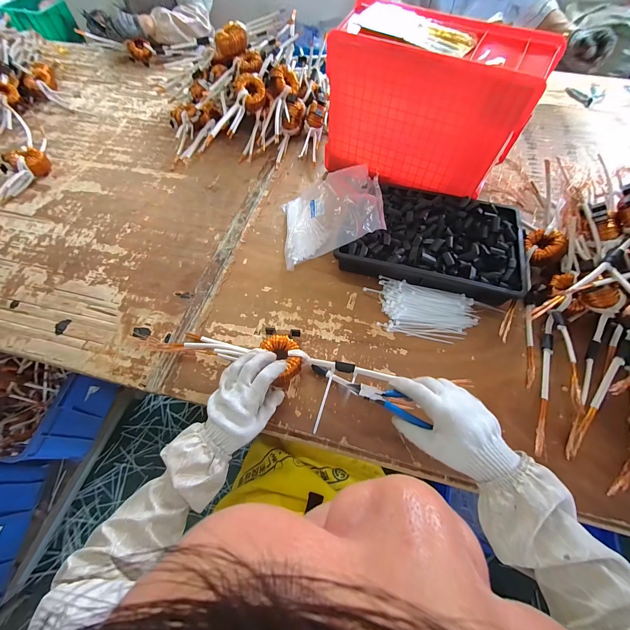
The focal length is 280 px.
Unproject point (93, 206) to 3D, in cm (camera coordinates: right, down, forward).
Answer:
(-55.9, -27.4, 70.6)

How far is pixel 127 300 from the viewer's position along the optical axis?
56.8cm

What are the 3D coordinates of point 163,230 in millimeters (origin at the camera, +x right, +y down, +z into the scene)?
(-357, -199, 658)

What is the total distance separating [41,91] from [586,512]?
172.8 cm

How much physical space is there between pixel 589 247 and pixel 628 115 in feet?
2.62

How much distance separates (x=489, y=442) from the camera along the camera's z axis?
1.033 ft

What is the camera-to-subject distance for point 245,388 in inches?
15.98

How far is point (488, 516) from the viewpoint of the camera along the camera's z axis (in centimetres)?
29.8

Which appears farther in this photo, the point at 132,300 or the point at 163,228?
the point at 163,228

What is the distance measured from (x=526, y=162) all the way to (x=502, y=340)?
0.61 metres

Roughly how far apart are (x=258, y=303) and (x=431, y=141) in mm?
495

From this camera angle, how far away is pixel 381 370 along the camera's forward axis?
51.0cm

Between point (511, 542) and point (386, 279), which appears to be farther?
point (386, 279)

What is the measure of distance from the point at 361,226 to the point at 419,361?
0.28 metres

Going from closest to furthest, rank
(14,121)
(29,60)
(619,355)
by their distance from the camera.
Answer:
1. (619,355)
2. (14,121)
3. (29,60)

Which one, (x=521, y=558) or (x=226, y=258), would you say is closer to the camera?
(x=521, y=558)

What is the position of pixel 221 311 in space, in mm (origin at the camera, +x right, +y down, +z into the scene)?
(-188, -7, 563)

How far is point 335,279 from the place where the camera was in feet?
1.98

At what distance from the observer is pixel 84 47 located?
1.16 meters

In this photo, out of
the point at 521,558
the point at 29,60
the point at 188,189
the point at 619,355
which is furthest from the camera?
the point at 29,60

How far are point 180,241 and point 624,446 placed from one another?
913 mm

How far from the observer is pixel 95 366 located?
498mm

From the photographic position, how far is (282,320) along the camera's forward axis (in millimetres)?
555
